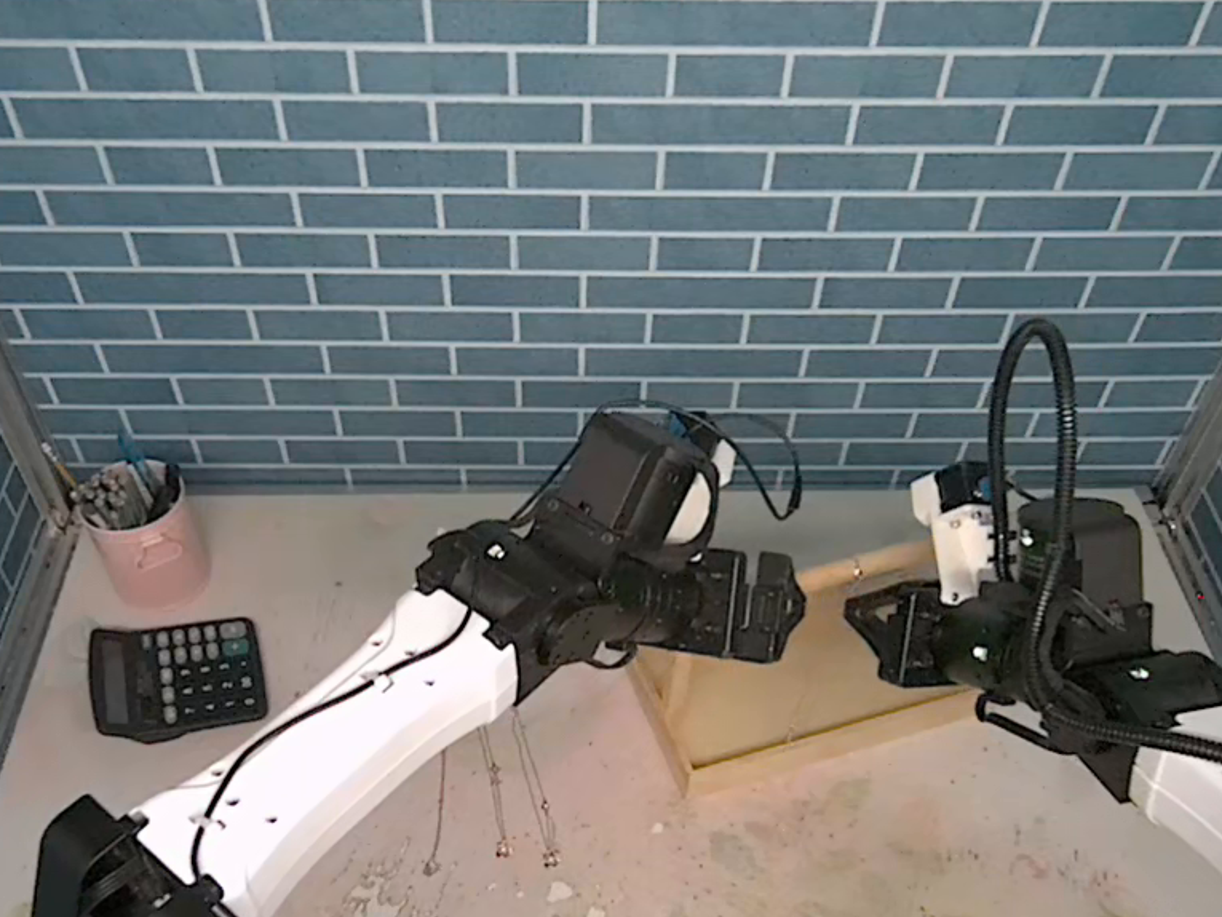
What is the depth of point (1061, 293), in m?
1.081
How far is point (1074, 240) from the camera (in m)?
1.043
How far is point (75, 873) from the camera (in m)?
0.466
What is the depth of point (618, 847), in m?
0.978
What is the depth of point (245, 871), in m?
0.473
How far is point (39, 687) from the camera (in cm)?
107.7
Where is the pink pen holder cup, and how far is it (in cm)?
(165, 563), 107.6 cm
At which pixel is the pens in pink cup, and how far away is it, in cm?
(119, 494), 98.9 cm
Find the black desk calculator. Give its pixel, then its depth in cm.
(168, 681), 105.2 cm
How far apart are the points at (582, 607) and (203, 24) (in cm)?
61.3
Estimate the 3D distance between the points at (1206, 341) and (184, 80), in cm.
94.8
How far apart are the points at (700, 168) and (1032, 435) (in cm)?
47.8
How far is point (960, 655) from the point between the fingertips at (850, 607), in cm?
12.6
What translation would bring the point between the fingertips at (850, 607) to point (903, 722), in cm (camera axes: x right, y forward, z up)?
8.5, 16.7, -10.1
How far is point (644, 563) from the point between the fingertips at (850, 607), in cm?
24.2
